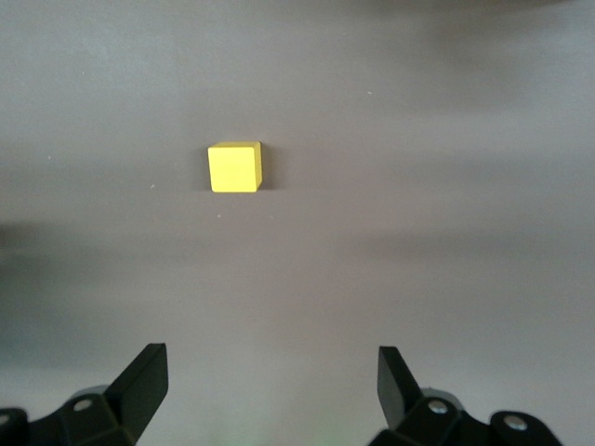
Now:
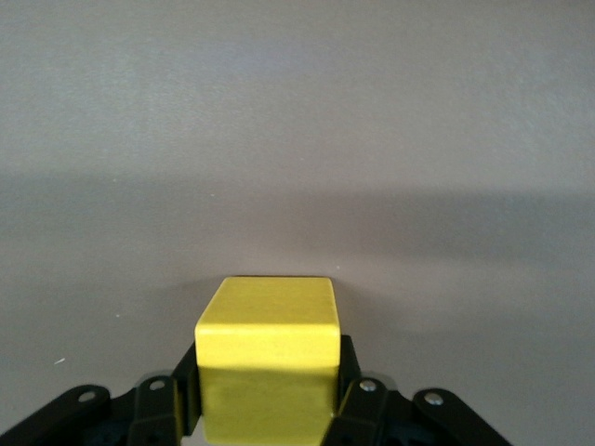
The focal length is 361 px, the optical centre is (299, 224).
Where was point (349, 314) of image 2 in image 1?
[267, 154]
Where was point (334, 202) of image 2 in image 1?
[256, 107]
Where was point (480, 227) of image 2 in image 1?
[314, 113]
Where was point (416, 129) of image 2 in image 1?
[284, 75]
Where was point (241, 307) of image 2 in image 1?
[222, 145]
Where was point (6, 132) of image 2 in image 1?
[124, 88]
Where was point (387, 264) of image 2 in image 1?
[280, 131]
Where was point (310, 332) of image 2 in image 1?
[243, 147]
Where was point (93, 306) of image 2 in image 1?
[164, 160]
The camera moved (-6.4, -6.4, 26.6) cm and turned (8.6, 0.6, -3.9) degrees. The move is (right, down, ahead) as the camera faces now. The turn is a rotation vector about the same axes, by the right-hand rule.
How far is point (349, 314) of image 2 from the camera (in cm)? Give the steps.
Match in image 1: (267, 154)
Lens distortion: small
Without the rotation = (267, 154) rotated by (-8.6, -0.6, 3.9) degrees = (267, 207)
Disparity in y = 207 - 314 = -107 px
Pixels from centre = 207 - 224 = -17 px
Depth = (focal length * move down - pixels from centre * move ahead) / disparity = (361 * (-6.4) - (-17) * 26.6) / (-107) = (-2310.4 - (-452.2)) / (-107) = -1858.2 / (-107) = 17.4 cm
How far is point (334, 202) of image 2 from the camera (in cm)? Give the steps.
Match in image 1: (256, 107)
Lens distortion: small
Without the rotation = (256, 107) rotated by (-8.6, -0.6, 3.9) degrees = (260, 162)
Disparity in x = 260 - 334 = -74 px
Pixels from centre = 260 - 299 = -39 px
Depth = (focal length * move right - pixels from centre * move ahead) / disparity = (361 * (-6.4) - (-39) * 26.6) / (-74) = (-2310.4 - (-1037.4)) / (-74) = -1273 / (-74) = 17.2 cm
